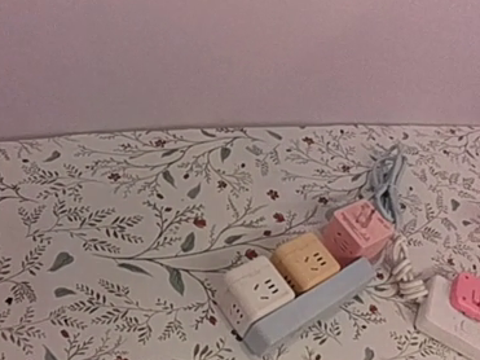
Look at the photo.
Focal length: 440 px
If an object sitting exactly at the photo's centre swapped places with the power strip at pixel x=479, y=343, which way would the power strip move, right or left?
left
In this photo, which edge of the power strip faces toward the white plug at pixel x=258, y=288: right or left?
left
